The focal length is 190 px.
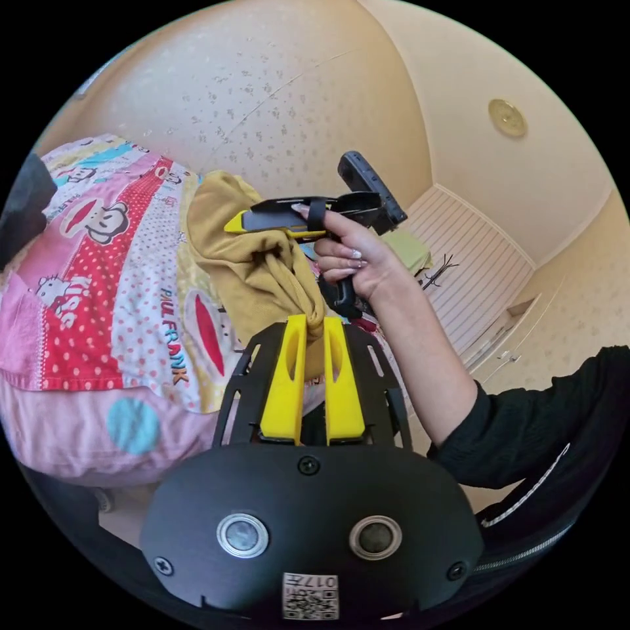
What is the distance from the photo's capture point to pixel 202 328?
11.69 inches

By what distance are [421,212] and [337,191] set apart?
171.2cm

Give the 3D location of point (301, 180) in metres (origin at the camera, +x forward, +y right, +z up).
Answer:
(1.545, -0.160, 1.422)

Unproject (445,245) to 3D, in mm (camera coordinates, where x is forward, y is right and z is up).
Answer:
(2314, 1981, 1195)

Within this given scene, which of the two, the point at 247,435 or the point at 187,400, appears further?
the point at 187,400

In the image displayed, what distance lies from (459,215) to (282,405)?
11.829 feet

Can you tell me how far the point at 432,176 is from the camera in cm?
218.3

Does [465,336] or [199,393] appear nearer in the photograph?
[199,393]

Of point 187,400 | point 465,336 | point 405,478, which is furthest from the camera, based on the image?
point 465,336

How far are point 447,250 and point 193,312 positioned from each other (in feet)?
10.41

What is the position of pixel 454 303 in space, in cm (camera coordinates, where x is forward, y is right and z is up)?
(223.9, 197.1, 27.6)

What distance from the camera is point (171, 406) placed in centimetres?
18.5

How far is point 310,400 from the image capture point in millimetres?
415

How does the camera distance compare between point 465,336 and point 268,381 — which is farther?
point 465,336

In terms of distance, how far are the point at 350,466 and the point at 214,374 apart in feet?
0.89

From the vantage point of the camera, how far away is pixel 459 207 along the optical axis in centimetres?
217.1

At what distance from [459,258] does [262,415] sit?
3192mm

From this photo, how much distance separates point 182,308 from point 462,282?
3.08 m

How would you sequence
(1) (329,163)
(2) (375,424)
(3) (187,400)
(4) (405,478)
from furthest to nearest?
(1) (329,163) → (3) (187,400) → (2) (375,424) → (4) (405,478)

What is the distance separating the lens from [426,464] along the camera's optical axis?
4.4cm

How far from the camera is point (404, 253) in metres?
2.37

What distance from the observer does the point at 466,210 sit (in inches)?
83.00

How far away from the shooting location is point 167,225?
39.6cm
